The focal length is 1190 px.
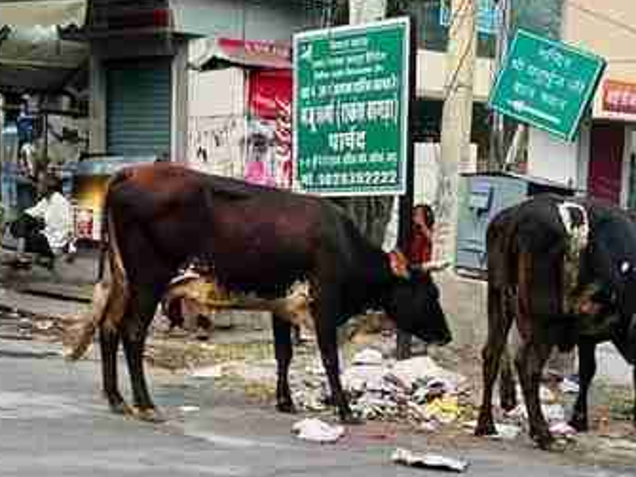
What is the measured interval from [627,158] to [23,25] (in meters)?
23.7

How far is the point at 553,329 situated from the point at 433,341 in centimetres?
130

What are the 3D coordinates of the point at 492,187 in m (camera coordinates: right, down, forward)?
(1.54, -0.45, 10.47)

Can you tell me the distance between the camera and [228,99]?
15.3m

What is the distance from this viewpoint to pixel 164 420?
835 cm

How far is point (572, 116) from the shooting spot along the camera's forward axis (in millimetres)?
10398

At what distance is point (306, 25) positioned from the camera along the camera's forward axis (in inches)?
678

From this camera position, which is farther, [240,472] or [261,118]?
[261,118]

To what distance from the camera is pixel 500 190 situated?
10411mm

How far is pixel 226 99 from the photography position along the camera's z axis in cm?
1537

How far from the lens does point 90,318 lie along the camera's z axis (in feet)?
29.6

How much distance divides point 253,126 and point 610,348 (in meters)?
5.25

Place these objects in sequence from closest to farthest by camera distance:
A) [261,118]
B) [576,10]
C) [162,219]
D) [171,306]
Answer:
[162,219] → [171,306] → [261,118] → [576,10]

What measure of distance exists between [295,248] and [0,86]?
39.1ft

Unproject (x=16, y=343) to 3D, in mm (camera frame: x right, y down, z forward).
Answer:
(-3069, 1061, 12120)

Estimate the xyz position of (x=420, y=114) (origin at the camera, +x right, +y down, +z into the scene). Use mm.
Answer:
(2414, -2906, 27914)

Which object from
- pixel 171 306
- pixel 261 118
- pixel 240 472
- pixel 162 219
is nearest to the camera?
pixel 240 472

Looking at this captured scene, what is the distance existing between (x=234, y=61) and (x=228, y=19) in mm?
768

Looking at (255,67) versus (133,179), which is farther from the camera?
(255,67)

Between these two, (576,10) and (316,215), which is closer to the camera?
(316,215)

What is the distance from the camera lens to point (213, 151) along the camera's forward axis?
51.1 feet

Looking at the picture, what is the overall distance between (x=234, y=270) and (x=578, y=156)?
86.7ft

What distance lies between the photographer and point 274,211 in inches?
347
